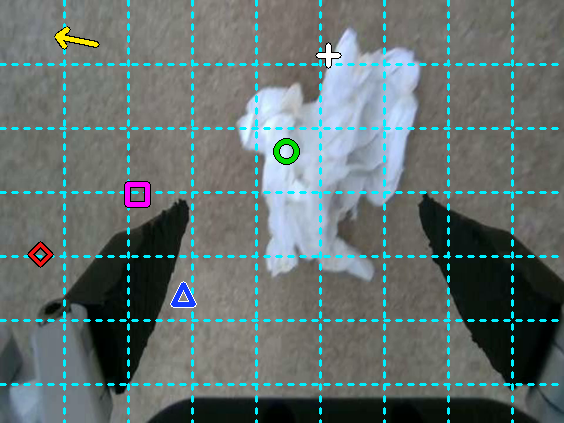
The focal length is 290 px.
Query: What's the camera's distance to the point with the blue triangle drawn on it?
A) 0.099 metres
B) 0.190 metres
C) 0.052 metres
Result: B) 0.190 metres
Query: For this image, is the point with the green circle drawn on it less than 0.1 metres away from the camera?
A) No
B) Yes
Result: A) No
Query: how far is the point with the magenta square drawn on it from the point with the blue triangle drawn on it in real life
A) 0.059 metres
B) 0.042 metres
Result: A) 0.059 metres
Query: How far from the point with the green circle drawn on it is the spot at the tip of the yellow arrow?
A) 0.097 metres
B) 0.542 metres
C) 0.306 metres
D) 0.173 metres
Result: D) 0.173 metres
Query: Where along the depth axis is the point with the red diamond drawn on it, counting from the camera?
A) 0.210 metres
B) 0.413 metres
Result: A) 0.210 metres
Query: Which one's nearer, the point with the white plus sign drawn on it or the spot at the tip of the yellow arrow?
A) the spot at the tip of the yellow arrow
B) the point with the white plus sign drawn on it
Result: B) the point with the white plus sign drawn on it
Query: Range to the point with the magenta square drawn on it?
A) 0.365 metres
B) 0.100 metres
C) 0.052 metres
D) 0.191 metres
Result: D) 0.191 metres
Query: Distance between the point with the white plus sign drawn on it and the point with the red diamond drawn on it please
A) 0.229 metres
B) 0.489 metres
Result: A) 0.229 metres
